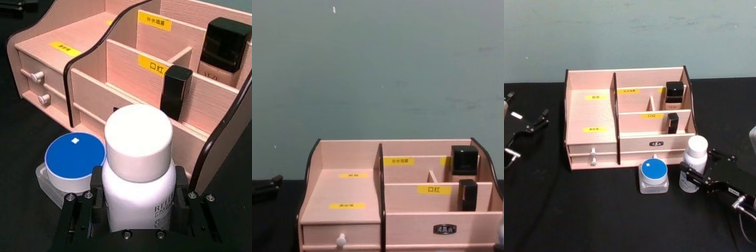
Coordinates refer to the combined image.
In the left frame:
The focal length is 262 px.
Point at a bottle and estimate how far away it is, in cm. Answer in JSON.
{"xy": [139, 163], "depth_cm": 11.8}
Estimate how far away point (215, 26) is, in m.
0.24
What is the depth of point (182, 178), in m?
0.15
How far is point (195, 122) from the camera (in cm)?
27.3
